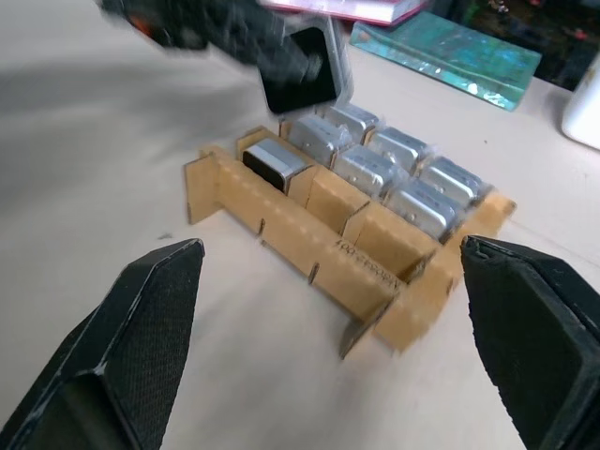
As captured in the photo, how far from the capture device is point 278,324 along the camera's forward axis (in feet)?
0.698

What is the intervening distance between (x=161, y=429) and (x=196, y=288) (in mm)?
34

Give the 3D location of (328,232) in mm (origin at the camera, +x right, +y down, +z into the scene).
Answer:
(20, 5, 222)

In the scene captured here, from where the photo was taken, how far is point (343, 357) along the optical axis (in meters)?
0.204

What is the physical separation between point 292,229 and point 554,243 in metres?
0.234

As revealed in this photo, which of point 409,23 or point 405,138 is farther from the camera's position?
point 409,23

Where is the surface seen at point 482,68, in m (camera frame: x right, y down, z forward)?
(0.242, -0.199, 0.474)

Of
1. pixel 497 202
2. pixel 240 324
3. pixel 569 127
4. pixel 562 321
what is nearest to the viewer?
pixel 562 321

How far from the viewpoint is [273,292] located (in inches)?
8.96

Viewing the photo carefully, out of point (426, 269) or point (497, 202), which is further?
point (497, 202)

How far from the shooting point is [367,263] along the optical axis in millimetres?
210

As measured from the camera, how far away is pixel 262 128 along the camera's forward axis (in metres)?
0.271

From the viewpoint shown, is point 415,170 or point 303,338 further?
point 415,170

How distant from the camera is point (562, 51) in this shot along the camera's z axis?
0.797m

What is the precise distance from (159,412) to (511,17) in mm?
1023

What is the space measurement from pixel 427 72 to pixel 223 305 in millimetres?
428

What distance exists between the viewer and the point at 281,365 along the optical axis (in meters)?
0.195

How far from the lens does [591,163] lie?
1.377 feet

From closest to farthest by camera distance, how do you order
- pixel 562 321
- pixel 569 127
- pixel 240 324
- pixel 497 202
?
pixel 562 321, pixel 240 324, pixel 497 202, pixel 569 127

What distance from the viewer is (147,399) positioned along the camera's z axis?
6.6 centimetres

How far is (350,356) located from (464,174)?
0.159 metres

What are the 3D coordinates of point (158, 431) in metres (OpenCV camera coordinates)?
(-0.026, 0.040, 0.070)

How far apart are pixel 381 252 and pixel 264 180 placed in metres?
0.090
